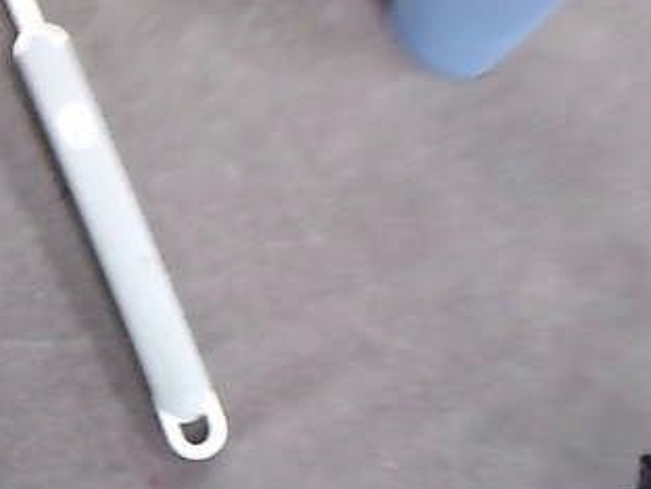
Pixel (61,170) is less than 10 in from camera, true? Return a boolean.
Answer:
False
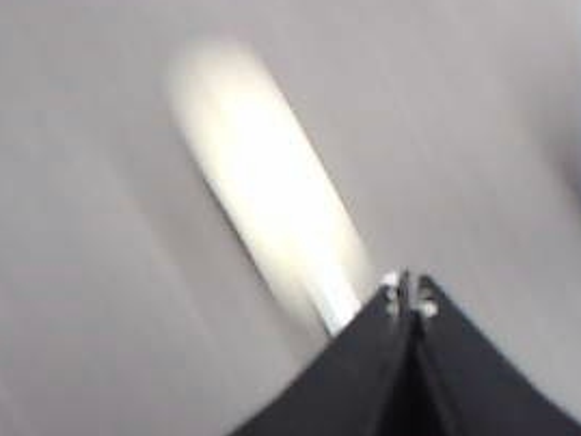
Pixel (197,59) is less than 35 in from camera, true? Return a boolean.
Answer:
True
